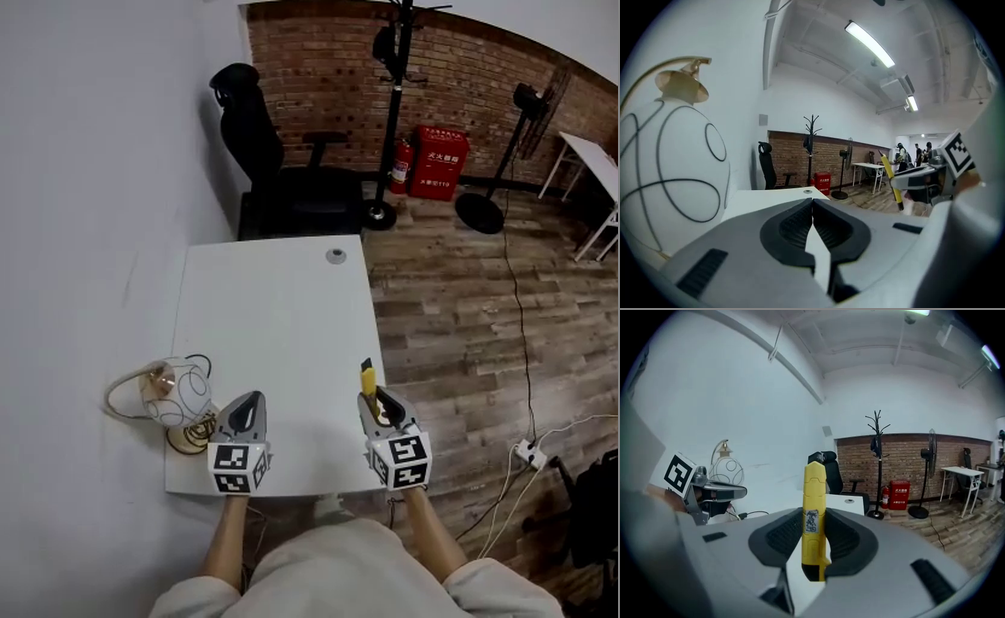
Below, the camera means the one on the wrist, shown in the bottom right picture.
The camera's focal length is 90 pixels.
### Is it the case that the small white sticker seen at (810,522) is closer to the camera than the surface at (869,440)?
yes

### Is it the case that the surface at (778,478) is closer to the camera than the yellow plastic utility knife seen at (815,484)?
no

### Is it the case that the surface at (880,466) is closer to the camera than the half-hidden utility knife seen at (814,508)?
no

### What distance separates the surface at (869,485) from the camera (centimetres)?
174.6 centimetres

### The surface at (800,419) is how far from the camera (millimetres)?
1052 millimetres

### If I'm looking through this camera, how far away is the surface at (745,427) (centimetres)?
47.1 centimetres

